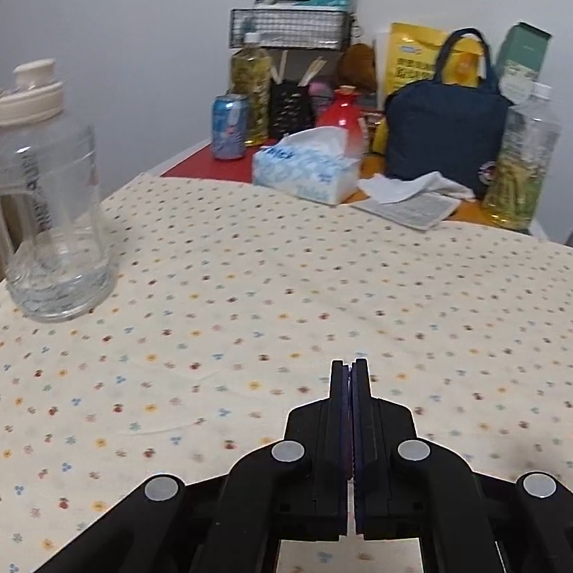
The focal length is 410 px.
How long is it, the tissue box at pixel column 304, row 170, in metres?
It comes to about 0.158m.

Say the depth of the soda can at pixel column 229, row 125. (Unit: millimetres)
654mm or so.

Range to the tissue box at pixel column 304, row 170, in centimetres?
It's 54.9cm away.

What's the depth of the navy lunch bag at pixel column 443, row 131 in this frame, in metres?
Its depth is about 0.625m.

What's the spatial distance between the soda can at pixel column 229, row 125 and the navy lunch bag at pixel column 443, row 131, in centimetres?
I'd say 36.4cm.

